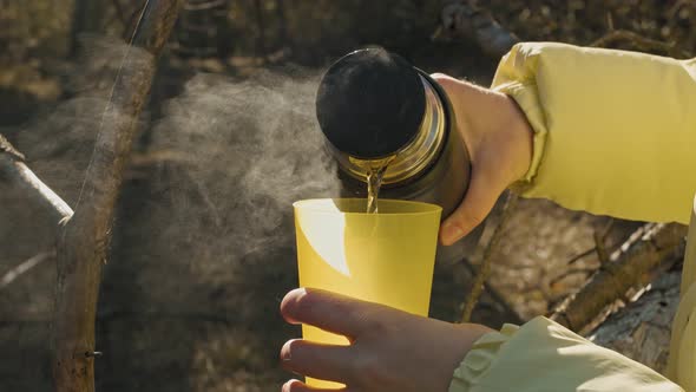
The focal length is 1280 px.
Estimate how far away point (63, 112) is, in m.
0.816
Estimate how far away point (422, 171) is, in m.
0.751
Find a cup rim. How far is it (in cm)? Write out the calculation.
Pixel: (391, 201)
Edge pixels: (293, 203), (441, 208)
Apparent size = sqrt((441 - 293)^2 + (208 - 203)^2) = 148 px
Actual size: about 8.0 cm
Distance from the camera = focal length * actual size / apparent size = 1280 * 8.0 / 148 = 69.2 cm
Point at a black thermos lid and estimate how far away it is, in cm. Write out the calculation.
Pixel: (371, 103)
Edge pixels: (333, 144), (407, 61)
Apparent size = sqrt((407 - 333)^2 + (144 - 61)^2) = 111 px
Actual size: about 5.9 cm
Distance from the camera = focal length * actual size / apparent size = 1280 * 5.9 / 111 = 68.0 cm
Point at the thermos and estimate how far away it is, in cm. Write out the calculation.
Pixel: (394, 134)
Edge pixels: (337, 60), (477, 242)
Apparent size = sqrt((477 - 337)^2 + (242 - 60)^2) = 230 px
Actual size: about 12.3 cm
Distance from the camera = focal length * actual size / apparent size = 1280 * 12.3 / 230 = 68.5 cm
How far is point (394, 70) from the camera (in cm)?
68.9
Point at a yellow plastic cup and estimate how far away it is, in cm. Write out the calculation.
Pixel: (366, 255)
Edge pixels: (297, 265), (437, 243)
Apparent size = sqrt((437 - 297)^2 + (265 - 243)^2) = 142 px
Actual size: about 7.3 cm
Distance from the camera = focal length * actual size / apparent size = 1280 * 7.3 / 142 = 65.8 cm
